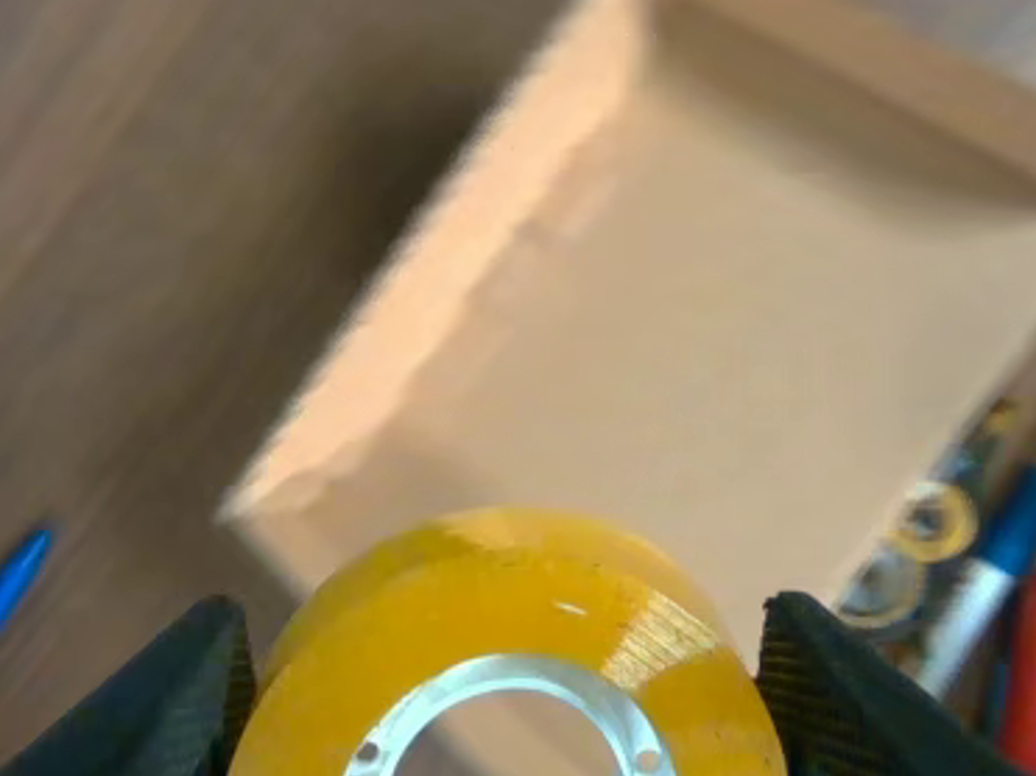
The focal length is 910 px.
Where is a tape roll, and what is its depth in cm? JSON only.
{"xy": [509, 598], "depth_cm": 7.9}
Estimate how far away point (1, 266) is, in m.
0.373
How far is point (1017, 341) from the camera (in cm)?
22.6
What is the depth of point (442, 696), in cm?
8.0
